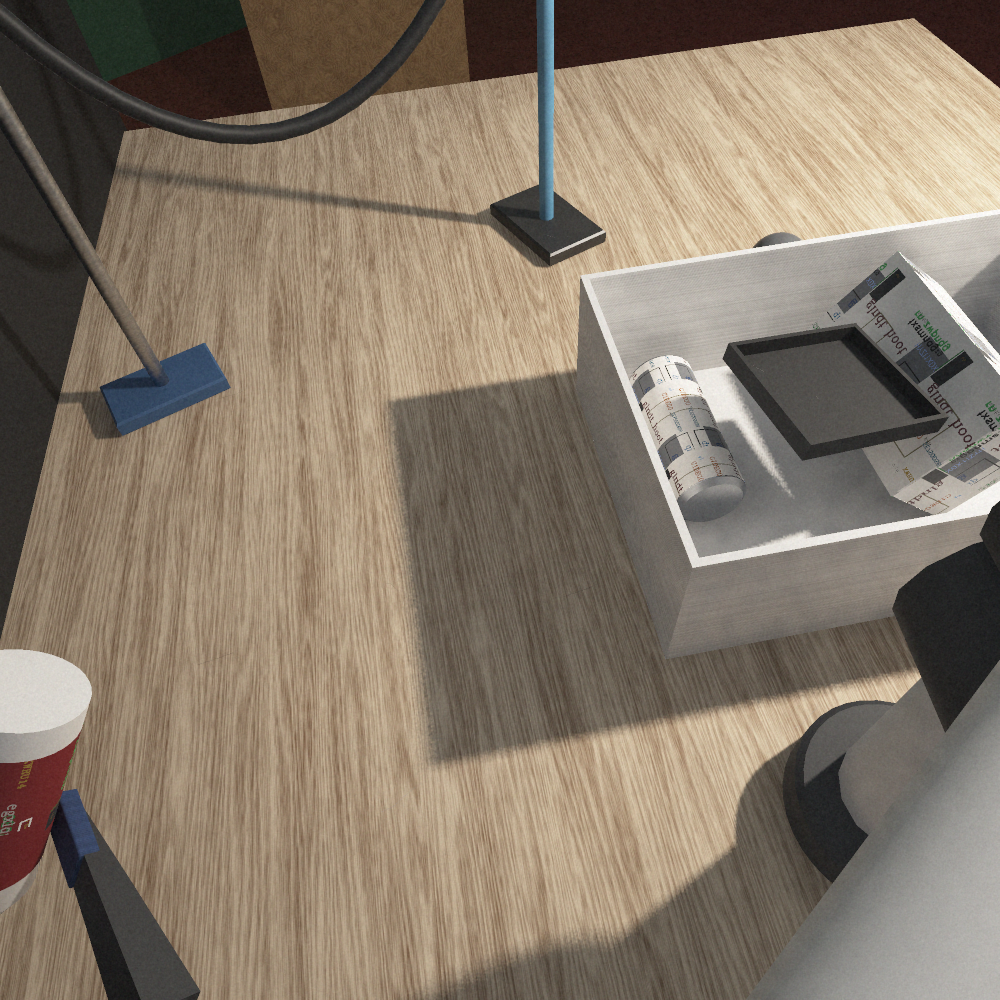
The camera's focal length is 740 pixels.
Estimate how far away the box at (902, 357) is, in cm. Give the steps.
Actual size ≈ 17.6 cm
Edge pixels: (859, 285), (983, 489)
Apparent size = √((983 − 859)² + (489 − 285)²) = 239 px
Distance from the camera = focal length × actual size ÷ apparent size = 740 × 17.6 ÷ 239 = 54.5 cm
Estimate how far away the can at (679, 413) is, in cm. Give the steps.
Actual size ≈ 13.7 cm
Edge pixels: (657, 357), (720, 516)
Apparent size = √((720 − 657)² + (516 − 357)²) = 171 px
Distance from the camera = focal length × actual size ÷ apparent size = 740 × 13.7 ÷ 171 = 59.3 cm
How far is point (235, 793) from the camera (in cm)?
46.6
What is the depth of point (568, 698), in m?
0.490
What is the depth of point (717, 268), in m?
0.569
